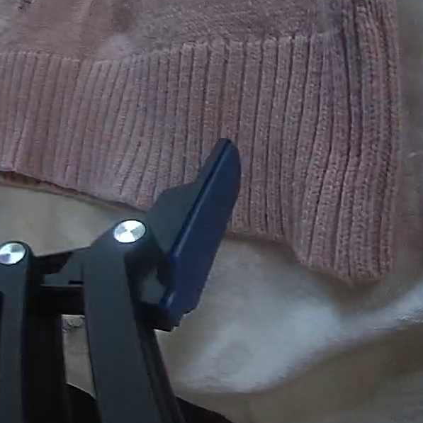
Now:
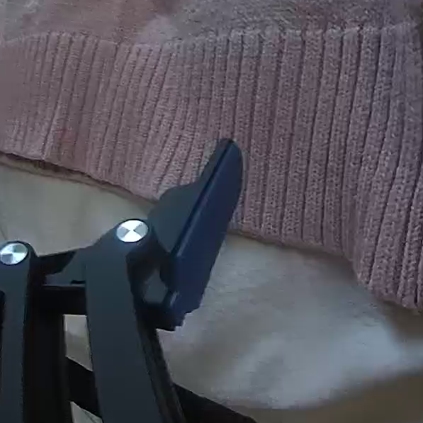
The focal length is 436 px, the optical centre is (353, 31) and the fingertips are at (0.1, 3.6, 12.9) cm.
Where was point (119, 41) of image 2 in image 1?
[81, 58]
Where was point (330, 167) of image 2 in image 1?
[269, 160]
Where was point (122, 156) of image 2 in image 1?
[87, 164]
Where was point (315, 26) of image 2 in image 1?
[255, 38]
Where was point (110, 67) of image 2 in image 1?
[73, 82]
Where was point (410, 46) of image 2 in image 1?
[334, 50]
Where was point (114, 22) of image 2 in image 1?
[76, 40]
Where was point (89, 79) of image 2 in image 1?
[54, 93]
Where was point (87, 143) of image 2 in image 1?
[54, 154]
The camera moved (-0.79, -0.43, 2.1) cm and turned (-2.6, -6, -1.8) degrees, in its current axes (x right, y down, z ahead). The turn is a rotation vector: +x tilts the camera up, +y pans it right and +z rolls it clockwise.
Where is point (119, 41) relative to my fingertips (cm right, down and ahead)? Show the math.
Match in image 1: (81, 58)
Lens distortion: too large to triangulate
Depth ~ 20.0 cm
Right of the camera ~ -12.0 cm
Down from the camera ~ 0.5 cm
From the fingertips = (right, down, depth) - fingertips = (-12.0, 0.5, 20.0) - (0.1, 3.6, 12.9) = (-12.1, -3.1, 7.1) cm
Between the fingers? no
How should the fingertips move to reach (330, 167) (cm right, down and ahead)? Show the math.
Match in image 1: (269, 160)
Lens distortion: too large to triangulate
Depth ~ 12.9 cm
Right of the camera ~ -0.7 cm
Down from the camera ~ 4.2 cm
From the fingertips = (right, down, depth) - fingertips = (-0.7, 4.2, 12.9) - (0.1, 3.6, 12.9) = (-0.8, 0.6, 0.0) cm
Between the fingers? yes
